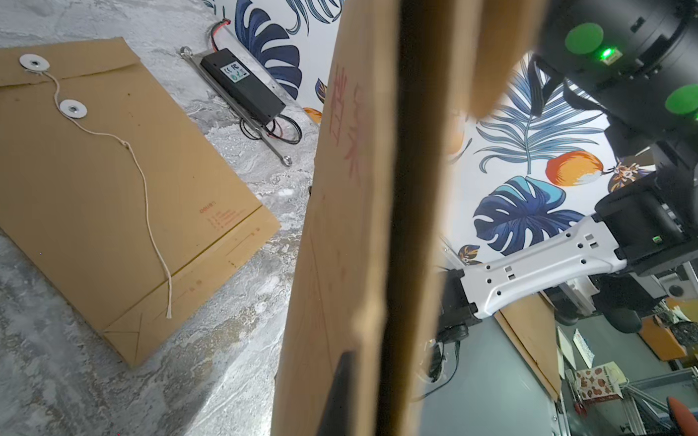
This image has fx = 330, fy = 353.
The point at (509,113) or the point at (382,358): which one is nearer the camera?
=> point at (382,358)
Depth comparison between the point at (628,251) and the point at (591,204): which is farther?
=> point at (591,204)
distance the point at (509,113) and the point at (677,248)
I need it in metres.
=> 0.334
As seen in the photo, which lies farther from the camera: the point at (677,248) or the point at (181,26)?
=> point at (181,26)
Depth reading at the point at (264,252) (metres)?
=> 0.480
